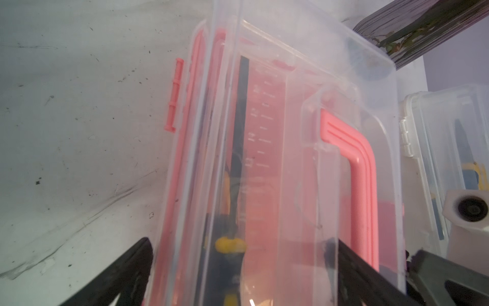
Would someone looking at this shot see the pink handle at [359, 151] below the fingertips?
No.

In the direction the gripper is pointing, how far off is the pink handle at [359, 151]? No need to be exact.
Along where the gripper points, the separation between its tips and the pink handle at [359, 151] is 30 mm.

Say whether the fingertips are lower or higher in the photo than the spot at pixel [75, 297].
In the photo, the fingertips appear higher than the spot at pixel [75, 297].

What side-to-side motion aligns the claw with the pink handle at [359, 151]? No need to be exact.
Laterally, the pink handle at [359, 151] lies away from the gripper tips by 71 mm right.

